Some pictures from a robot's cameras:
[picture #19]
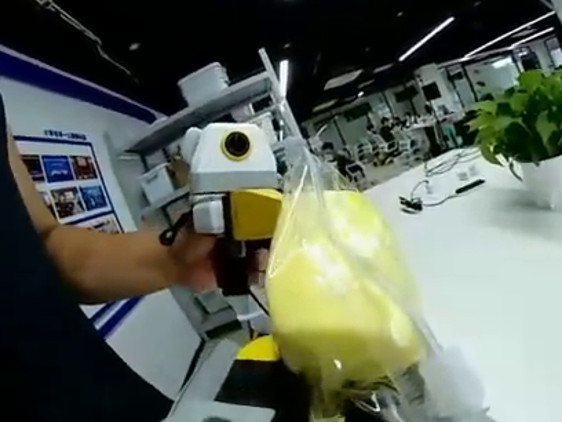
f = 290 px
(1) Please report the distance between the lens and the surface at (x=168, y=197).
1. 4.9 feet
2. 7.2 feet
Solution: 2
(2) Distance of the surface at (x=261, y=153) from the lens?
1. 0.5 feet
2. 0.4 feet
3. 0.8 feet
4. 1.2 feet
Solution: 3
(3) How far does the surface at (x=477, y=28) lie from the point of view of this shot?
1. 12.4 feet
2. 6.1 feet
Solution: 1
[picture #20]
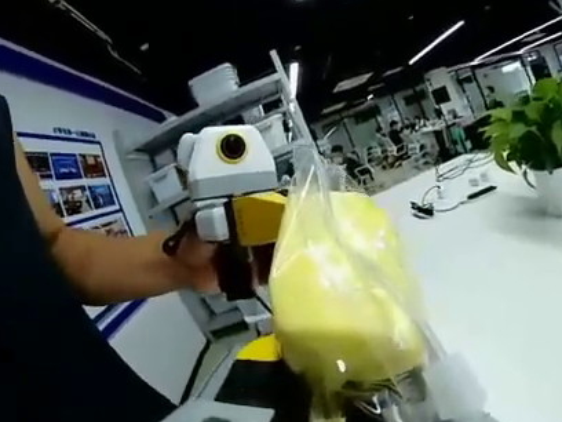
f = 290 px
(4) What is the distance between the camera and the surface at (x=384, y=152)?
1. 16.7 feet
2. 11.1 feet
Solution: 1
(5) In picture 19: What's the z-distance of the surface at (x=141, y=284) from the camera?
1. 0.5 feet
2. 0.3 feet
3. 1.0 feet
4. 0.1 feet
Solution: 3
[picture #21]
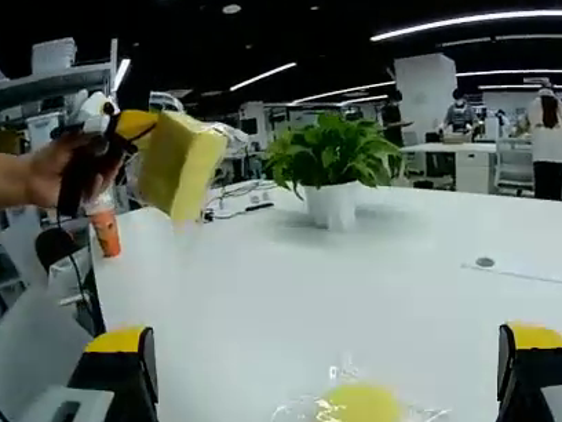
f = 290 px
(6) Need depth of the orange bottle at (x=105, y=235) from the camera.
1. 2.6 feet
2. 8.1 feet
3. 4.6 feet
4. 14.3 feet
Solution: 1
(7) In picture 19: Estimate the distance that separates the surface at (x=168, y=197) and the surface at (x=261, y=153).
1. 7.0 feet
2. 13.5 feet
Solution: 1
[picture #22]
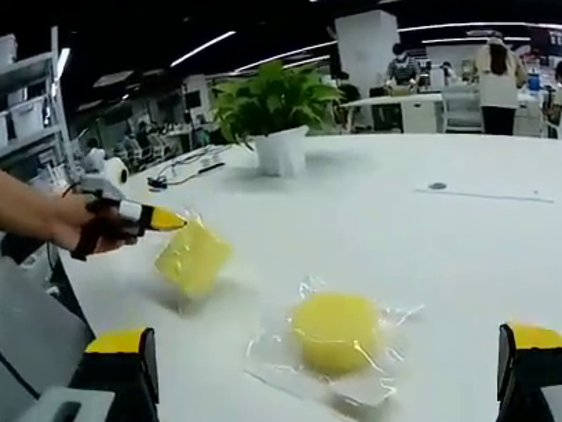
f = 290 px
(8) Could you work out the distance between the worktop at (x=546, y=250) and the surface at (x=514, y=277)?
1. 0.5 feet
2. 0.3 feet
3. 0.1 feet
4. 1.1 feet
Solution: 2
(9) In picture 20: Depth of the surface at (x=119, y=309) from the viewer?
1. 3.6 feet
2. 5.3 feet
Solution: 2
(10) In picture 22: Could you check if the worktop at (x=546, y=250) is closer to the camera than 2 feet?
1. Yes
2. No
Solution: 1
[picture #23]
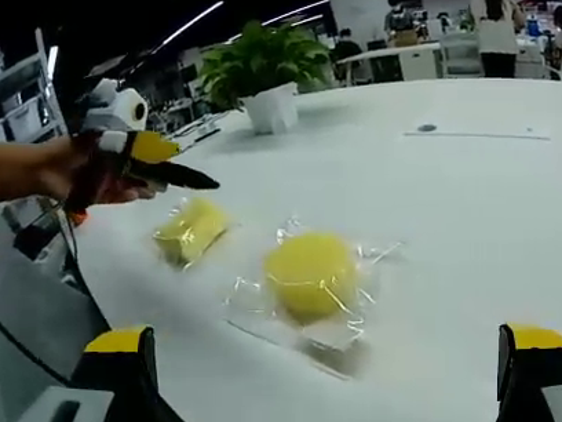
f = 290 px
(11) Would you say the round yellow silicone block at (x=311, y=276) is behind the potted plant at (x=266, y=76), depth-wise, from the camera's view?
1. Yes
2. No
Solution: 2
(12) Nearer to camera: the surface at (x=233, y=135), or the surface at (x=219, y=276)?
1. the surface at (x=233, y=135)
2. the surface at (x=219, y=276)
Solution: 2
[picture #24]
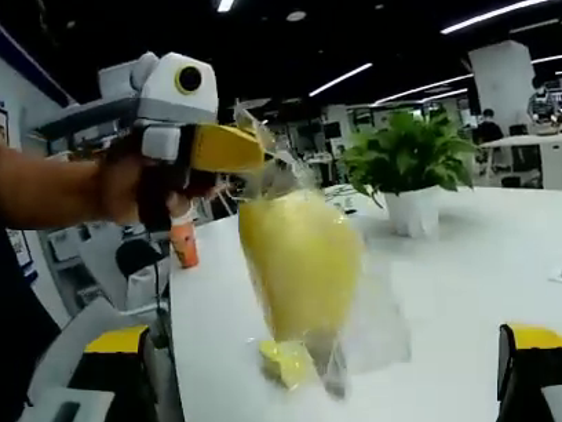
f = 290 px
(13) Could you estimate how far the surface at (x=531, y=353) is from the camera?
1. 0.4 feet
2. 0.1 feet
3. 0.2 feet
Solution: 3
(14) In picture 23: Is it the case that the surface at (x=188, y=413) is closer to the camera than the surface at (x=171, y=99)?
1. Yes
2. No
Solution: 1
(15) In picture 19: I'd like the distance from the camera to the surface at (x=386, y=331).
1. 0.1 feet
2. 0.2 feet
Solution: 2
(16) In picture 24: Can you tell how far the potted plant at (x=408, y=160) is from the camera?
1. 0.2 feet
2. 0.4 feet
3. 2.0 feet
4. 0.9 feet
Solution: 3
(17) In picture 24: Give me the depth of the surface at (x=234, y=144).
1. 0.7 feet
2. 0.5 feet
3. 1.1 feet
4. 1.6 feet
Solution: 2
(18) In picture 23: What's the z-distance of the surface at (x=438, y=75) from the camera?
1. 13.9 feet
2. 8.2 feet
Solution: 2
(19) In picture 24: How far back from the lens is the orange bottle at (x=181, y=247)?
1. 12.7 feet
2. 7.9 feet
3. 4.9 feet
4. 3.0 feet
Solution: 4
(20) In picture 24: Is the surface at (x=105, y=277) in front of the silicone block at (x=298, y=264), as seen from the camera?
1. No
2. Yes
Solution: 1
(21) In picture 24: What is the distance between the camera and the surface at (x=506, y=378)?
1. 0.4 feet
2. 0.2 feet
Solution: 2
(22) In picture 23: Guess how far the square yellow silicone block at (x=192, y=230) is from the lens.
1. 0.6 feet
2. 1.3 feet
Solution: 2
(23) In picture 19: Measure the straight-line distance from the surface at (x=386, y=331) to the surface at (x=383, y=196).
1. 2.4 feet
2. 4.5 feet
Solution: 2
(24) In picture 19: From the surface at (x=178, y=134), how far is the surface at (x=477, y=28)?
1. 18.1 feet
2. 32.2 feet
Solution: 1
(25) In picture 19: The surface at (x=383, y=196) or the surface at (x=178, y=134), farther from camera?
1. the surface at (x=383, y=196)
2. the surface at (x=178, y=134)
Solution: 2
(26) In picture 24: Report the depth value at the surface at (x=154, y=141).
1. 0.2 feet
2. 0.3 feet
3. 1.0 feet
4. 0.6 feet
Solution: 4
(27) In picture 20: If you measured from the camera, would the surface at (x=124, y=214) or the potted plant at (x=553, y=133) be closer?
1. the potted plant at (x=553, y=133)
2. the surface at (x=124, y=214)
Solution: 1
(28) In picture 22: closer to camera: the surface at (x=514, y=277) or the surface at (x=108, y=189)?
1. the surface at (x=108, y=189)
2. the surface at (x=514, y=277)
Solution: 2
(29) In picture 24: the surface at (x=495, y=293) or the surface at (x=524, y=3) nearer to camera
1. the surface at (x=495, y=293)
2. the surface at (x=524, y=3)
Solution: 1
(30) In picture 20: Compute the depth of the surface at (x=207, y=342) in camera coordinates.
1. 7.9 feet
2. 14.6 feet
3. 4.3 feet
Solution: 1
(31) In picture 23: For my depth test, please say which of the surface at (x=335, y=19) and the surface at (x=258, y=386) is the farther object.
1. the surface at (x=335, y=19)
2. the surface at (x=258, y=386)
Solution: 1
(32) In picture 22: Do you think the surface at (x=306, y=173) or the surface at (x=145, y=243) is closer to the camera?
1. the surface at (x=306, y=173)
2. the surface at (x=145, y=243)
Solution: 2
